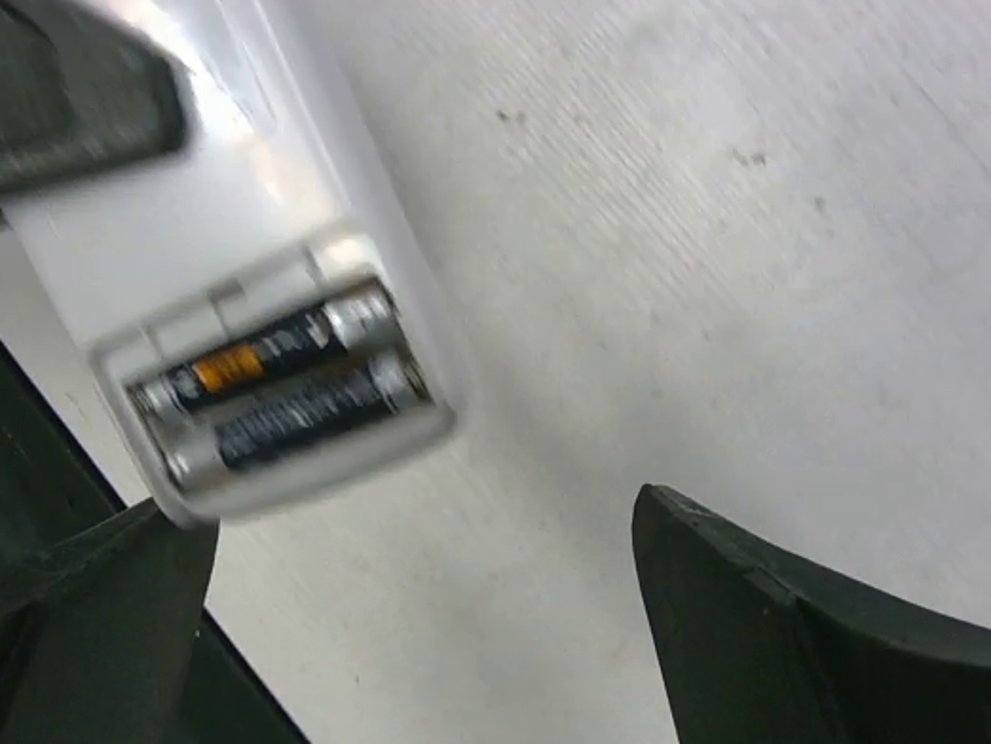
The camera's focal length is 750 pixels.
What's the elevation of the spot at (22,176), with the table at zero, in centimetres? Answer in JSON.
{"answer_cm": 17.9}

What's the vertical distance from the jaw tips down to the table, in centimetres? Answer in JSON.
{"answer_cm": 12.4}

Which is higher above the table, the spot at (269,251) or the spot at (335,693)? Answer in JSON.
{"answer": "spot at (269,251)"}

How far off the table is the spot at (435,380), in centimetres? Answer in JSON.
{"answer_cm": 17.1}

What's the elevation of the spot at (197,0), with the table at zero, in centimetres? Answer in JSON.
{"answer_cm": 17.5}

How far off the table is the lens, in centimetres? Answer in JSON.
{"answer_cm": 26.5}

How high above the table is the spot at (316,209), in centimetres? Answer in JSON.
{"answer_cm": 17.0}

